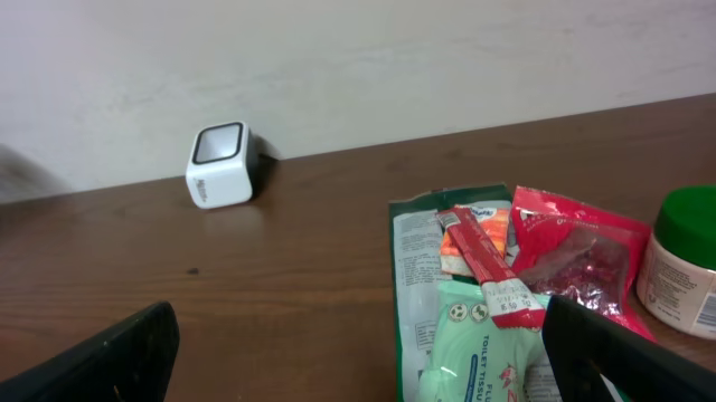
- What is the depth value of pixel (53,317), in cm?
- About 38.7 centimeters.
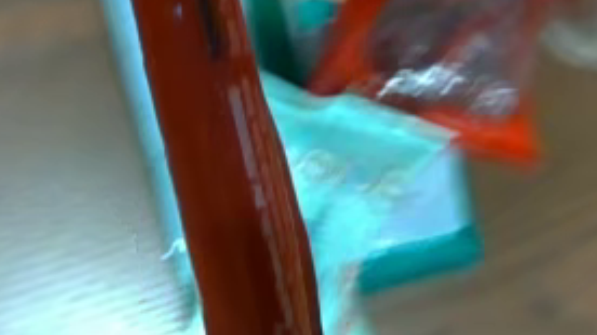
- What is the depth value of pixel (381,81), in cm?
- About 27.6 centimeters.
